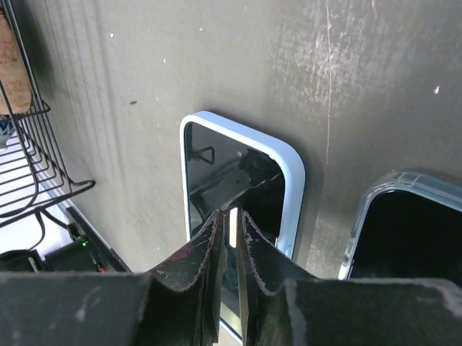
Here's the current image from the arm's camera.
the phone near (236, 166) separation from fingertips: 1 inch
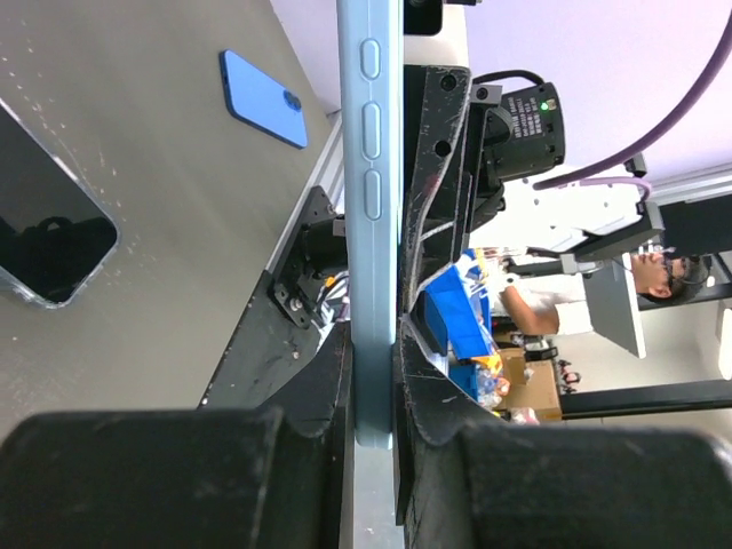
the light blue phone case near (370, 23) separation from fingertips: 4 inches
